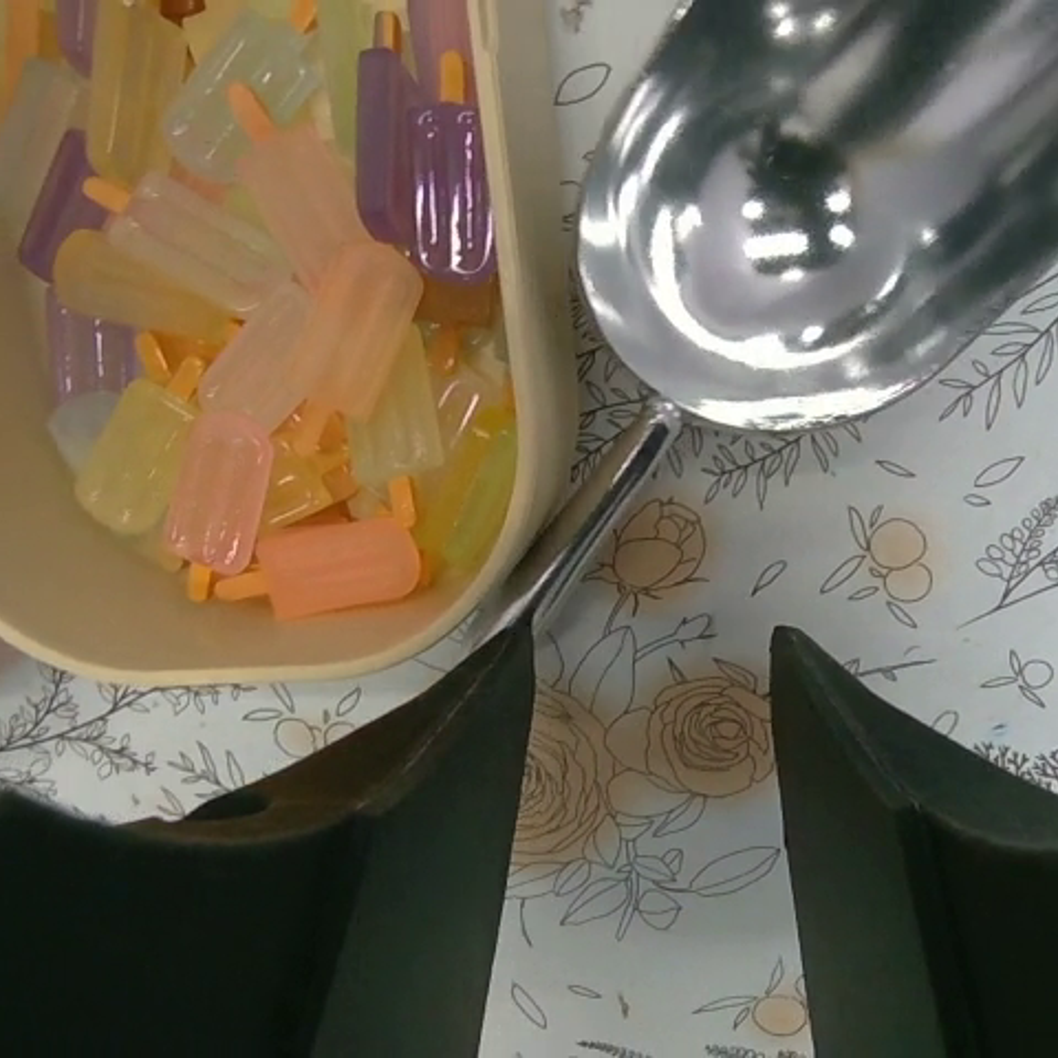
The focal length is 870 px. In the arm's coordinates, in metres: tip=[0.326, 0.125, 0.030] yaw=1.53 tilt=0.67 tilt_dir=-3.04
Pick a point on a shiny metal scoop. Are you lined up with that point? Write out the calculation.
Shiny metal scoop: pixel (829, 181)
Where the gripper would land if it went straight down: (661, 617)
Error right in the picture ≈ 0.026 m
Error up in the picture ≈ 0.073 m
Picture right, in the arm's axes = (cos(yaw), sin(yaw)) = (cos(1.53), sin(1.53)) = (0.041, 0.999)
Picture up, in the arm's axes = (-sin(yaw), cos(yaw)) = (-0.999, 0.041)
Move = error right * picture right + error up * picture up = 0.026 * (0.041, 0.999) + 0.073 * (-0.999, 0.041) = (-0.072, 0.029) m
New position = tip + move = (0.326, 0.125) + (-0.072, 0.029) = (0.254, 0.154) m
Length of the move = sqrt((-0.072)^2 + 0.029^2) = 0.078 m
Lined up (within 0.02 m)? 0.078 >= 0.02, so no
